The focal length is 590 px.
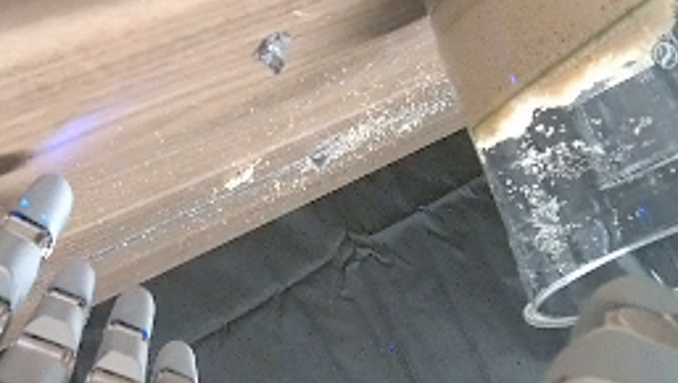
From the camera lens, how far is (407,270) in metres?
0.832

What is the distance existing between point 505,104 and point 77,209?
0.173 m

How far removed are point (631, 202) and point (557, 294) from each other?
37 millimetres

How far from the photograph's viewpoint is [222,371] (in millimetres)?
660

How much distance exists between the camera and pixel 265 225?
2.441 feet

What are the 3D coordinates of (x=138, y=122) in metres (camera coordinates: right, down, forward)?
(-0.069, -0.022, 0.196)

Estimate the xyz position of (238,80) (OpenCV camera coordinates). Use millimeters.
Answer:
(-38, -37, 220)

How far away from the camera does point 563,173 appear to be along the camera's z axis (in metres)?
0.222

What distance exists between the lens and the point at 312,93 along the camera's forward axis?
295mm

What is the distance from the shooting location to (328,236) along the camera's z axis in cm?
78.7

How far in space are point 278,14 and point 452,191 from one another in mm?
744

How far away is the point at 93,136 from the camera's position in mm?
183

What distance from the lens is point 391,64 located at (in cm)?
33.4

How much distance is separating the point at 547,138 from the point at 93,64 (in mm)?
151

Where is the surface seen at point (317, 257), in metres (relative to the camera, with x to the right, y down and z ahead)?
(-0.032, 0.079, 0.769)

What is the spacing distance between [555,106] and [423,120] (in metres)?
0.408

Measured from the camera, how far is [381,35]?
0.273m
